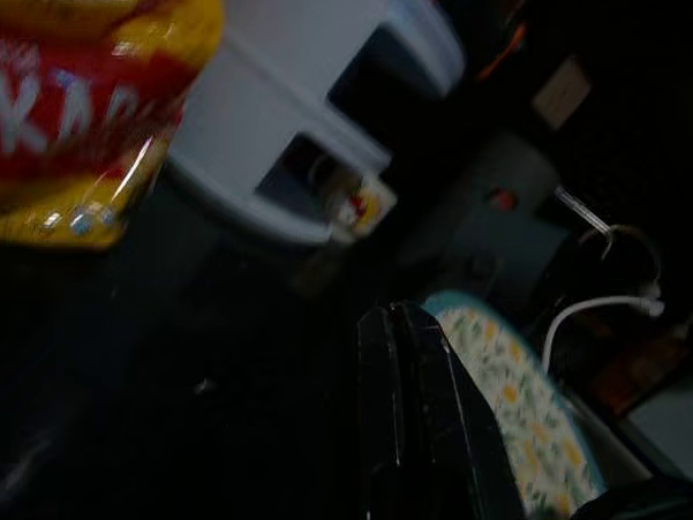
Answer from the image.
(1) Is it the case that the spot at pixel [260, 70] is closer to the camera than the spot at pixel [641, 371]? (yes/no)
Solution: Yes
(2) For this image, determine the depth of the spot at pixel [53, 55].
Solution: 0.158 metres
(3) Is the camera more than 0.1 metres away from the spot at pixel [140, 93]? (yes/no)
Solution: Yes
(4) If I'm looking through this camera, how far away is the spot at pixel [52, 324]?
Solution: 0.171 metres
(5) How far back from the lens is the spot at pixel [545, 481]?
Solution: 0.277 metres
